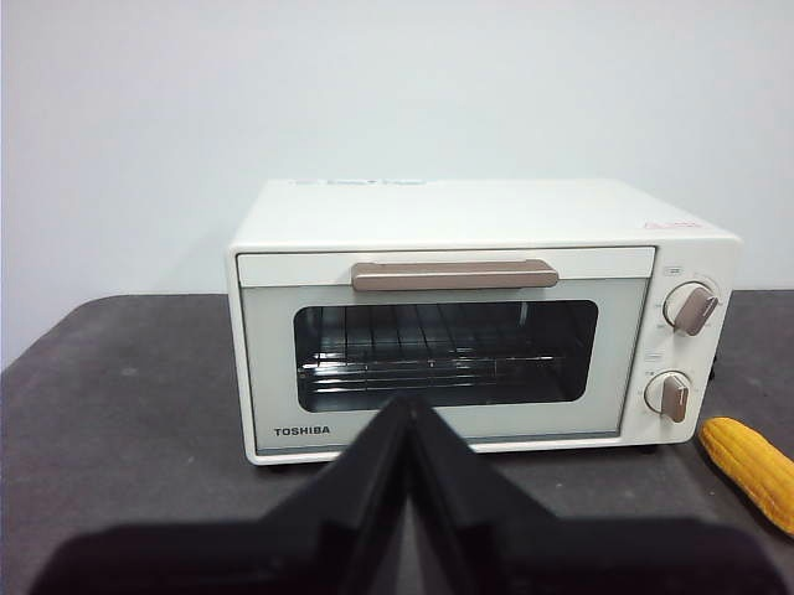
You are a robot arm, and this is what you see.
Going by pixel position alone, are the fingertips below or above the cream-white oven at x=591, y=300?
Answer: In the photo, the fingertips are below the cream-white oven at x=591, y=300.
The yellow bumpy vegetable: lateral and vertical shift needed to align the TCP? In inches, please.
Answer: Go 10.4 inches to the right and 7.9 inches down.
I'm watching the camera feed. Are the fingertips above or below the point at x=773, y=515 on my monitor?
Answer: In the 2D image, the fingertips are above the point at x=773, y=515.
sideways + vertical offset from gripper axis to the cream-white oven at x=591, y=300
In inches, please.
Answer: To center the cream-white oven at x=591, y=300 on the tool axis, the gripper moves 5.2 inches to the right and 2.9 inches down.
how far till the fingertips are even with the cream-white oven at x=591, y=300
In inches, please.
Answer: 10.9 inches or so.
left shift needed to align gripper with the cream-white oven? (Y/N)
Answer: N.
